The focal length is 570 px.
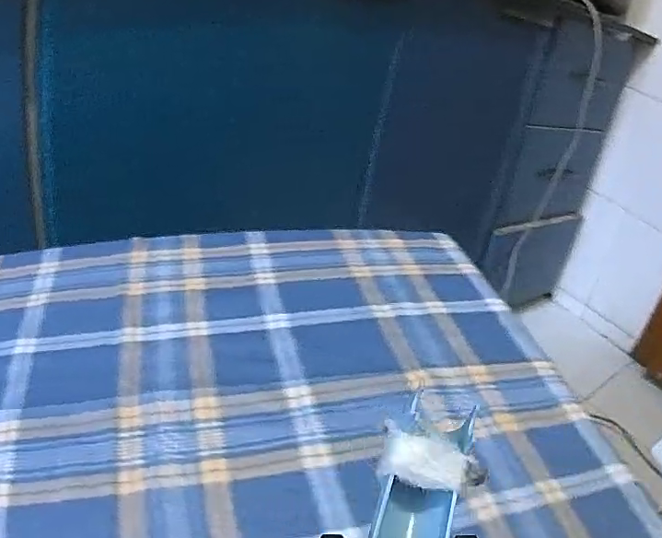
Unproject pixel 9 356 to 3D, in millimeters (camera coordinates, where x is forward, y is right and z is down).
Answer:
(285, -184, 38)

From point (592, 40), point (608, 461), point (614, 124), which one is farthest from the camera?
point (614, 124)

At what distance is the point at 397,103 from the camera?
80.6 centimetres

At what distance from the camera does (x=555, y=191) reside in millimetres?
1226

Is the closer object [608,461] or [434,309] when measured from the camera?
[608,461]

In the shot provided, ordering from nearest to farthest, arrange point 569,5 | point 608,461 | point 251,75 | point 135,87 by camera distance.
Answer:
point 608,461 → point 135,87 → point 251,75 → point 569,5

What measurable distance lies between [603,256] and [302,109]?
0.990 metres

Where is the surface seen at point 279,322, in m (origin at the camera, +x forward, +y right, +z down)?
(0.334, -0.030, 0.031)

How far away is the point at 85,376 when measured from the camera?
278mm

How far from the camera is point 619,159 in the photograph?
1.265m

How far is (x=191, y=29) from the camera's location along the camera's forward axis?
56.3 cm

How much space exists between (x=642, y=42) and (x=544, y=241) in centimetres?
56.0

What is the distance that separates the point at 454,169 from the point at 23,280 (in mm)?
763

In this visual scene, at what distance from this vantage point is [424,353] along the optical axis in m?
0.322

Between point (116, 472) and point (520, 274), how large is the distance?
121.6cm

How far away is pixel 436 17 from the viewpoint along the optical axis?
757 mm

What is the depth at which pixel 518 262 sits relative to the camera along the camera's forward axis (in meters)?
1.274

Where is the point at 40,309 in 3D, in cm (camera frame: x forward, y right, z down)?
(32.3, -18.1, 1.6)

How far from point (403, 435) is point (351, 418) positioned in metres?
0.148

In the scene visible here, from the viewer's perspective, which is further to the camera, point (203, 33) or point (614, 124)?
point (614, 124)

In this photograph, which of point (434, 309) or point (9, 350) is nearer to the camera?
point (9, 350)

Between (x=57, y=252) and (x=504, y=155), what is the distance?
85.8 centimetres

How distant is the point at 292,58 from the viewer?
662mm
